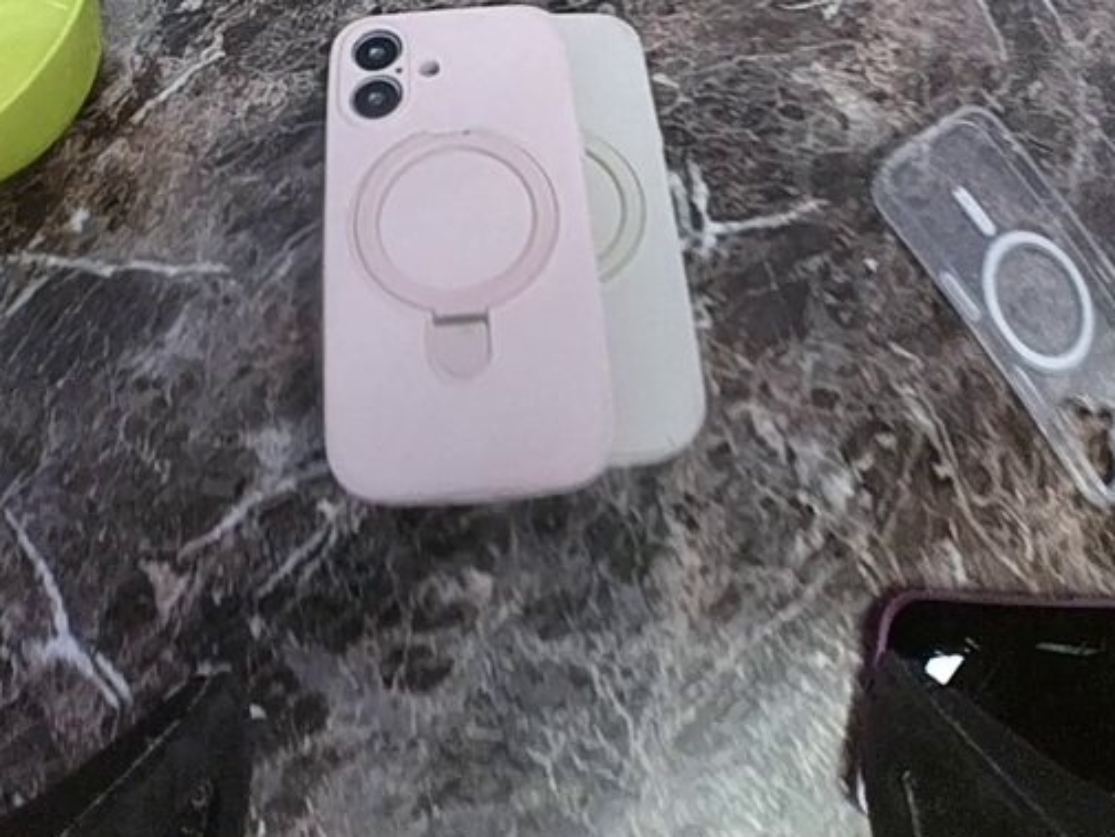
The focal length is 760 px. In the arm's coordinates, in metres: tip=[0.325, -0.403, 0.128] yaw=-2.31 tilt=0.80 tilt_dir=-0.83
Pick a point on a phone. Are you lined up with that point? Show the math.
Phone: at (466, 378)
Going straight down, the gripper lands at: (522, 665)
Offset right in the image ≈ -0.014 m
Offset up in the image ≈ 0.074 m
Image right, in the arm's axes = (cos(yaw), sin(yaw)) = (cos(-2.31), sin(-2.31)) = (-0.674, -0.739)
Image up, in the arm's axes = (-sin(yaw), cos(yaw)) = (0.739, -0.674)
Move = offset right × image right + offset up × image up = -0.014 × (-0.674, -0.739) + 0.074 × (0.739, -0.674) = (0.064, -0.040) m
Target = tip + move = (0.325, -0.403) + (0.064, -0.040) = (0.389, -0.443) m
Length of the move = √(0.064² + (-0.040)²) = 0.075 m
Lined up (within 0.02 m)? 0.075 ≥ 0.02, so no
